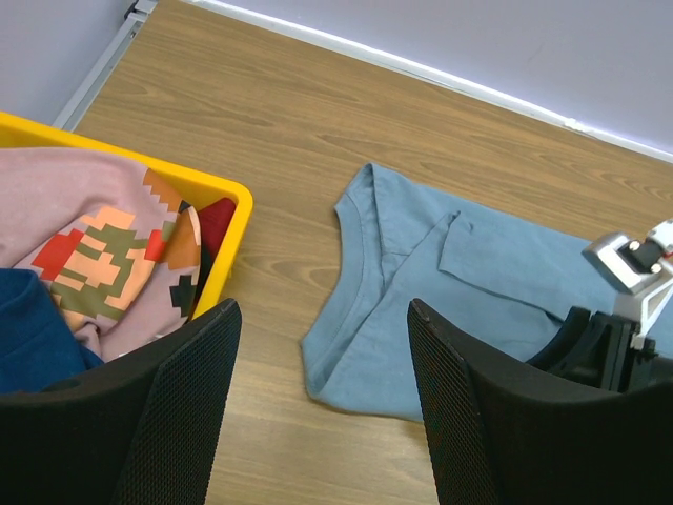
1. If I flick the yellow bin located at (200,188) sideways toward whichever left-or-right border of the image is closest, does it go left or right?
left
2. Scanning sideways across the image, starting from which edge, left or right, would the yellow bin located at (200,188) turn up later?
right
